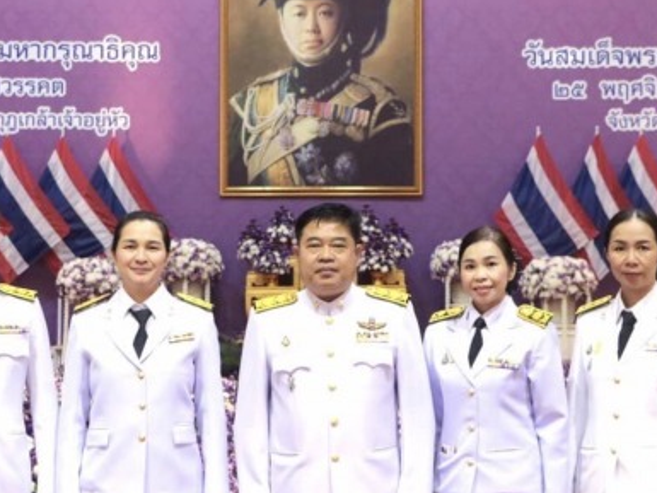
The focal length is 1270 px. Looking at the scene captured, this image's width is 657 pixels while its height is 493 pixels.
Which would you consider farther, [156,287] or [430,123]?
[430,123]

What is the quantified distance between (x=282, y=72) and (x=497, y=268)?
19.7 ft

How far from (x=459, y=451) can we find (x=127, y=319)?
938 mm

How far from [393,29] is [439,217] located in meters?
1.39

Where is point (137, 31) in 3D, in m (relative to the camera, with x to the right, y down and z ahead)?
(-1.39, -1.56, 9.25)

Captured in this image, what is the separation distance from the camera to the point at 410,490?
10.7 feet

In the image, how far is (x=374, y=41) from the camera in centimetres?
913

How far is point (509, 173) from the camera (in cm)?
923

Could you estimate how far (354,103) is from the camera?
30.0 ft

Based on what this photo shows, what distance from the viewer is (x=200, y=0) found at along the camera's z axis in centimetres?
922

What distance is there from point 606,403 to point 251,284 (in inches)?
220

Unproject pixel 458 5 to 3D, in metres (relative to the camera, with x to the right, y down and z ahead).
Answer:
(0.94, -1.74, 9.21)

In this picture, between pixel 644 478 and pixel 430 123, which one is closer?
pixel 644 478

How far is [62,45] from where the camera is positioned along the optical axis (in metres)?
9.22

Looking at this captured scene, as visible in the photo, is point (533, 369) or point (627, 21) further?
point (627, 21)

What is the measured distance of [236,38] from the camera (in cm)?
916

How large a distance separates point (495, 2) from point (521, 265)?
75.2 inches

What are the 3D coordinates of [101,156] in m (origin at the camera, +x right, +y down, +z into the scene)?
(-1.64, -0.65, 9.18)

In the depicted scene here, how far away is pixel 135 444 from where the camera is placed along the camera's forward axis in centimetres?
328

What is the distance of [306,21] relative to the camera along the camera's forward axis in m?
9.14

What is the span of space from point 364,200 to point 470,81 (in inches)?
45.6
